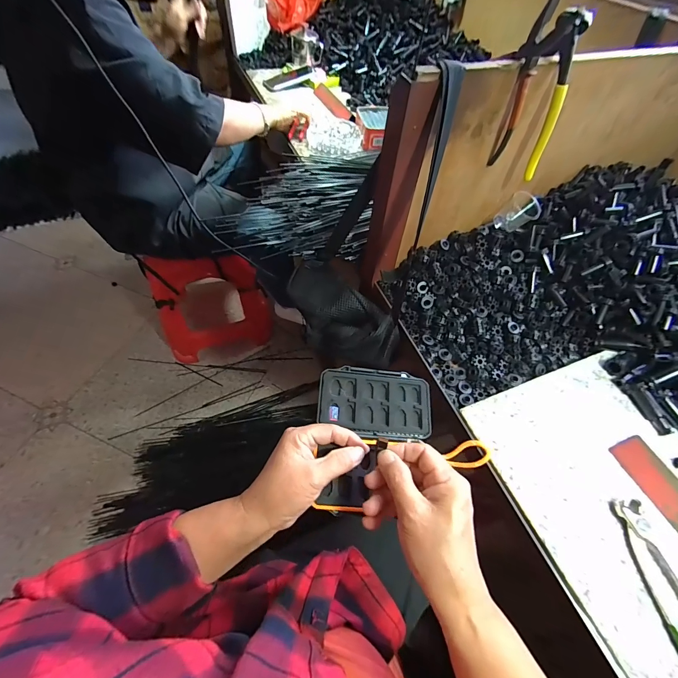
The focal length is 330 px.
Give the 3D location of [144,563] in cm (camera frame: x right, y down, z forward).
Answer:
(-15.8, 18.2, 26.4)

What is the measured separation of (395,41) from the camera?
0.987 m

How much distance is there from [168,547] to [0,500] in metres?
1.235

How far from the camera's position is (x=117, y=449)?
1126 millimetres

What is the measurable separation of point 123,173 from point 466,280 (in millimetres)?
800

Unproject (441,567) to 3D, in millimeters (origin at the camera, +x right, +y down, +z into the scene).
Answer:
(74, 165, 236)

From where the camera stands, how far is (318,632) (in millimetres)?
300

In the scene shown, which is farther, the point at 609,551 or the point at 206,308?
the point at 206,308

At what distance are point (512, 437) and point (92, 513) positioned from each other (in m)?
1.167

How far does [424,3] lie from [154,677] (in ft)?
5.184

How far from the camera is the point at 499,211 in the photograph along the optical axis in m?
0.534

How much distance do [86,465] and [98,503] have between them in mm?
173

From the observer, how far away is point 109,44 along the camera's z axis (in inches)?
21.29

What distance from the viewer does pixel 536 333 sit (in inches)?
18.63

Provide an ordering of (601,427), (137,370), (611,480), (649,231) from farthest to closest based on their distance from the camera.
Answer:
(137,370), (649,231), (601,427), (611,480)

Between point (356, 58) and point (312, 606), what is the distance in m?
1.345

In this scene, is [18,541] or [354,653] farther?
[18,541]

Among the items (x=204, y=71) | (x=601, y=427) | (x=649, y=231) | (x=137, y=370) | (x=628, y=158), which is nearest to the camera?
(x=601, y=427)

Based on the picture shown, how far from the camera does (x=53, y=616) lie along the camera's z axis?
21.8cm

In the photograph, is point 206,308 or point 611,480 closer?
point 611,480

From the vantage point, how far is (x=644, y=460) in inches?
14.70

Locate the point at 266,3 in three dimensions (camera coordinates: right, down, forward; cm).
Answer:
(-25.0, -116.5, 113.1)

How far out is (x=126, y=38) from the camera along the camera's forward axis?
0.549 m
